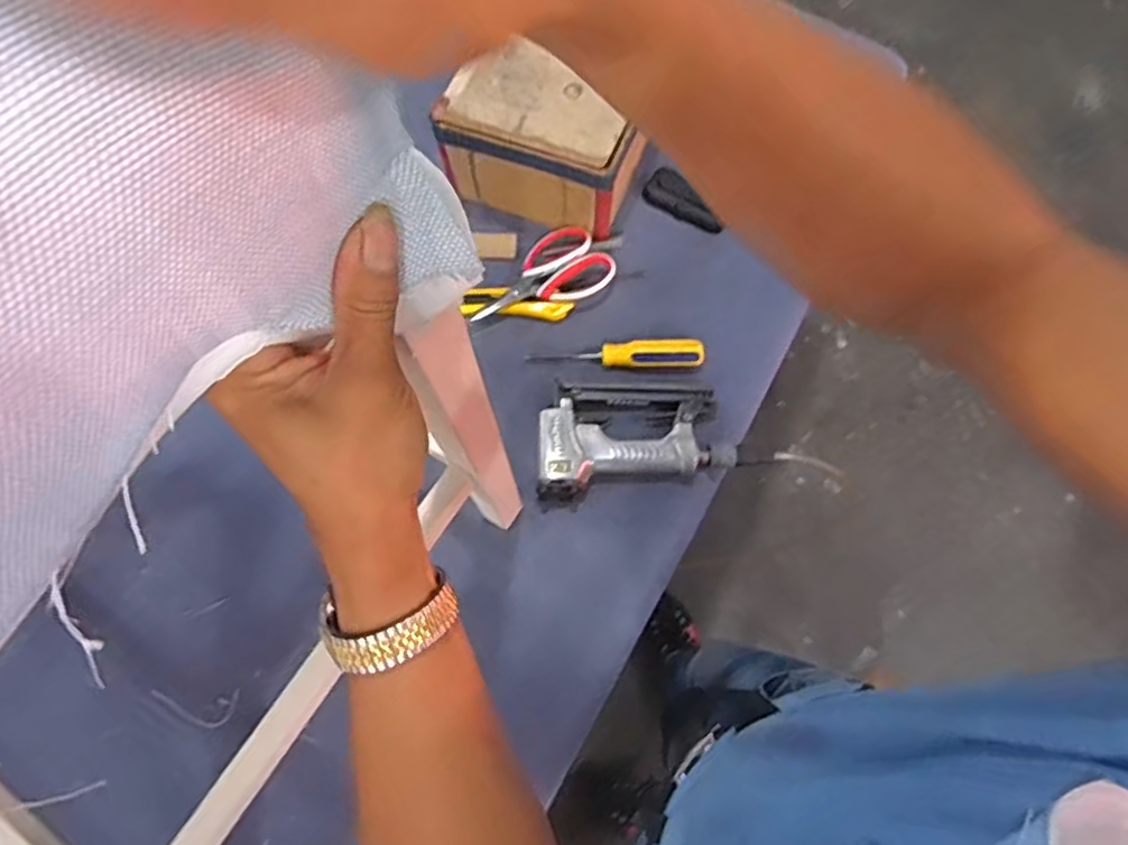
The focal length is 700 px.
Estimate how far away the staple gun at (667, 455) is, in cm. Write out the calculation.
Endpoints: (536, 491), (736, 447)
True size ≈ 22.2 cm
Size in the image = √((736 - 536)² + (491 - 447)²) = 205 px
Distance from the camera = focal length · true size / size in the image = 700 · 22.2 / 205 = 75.8 cm
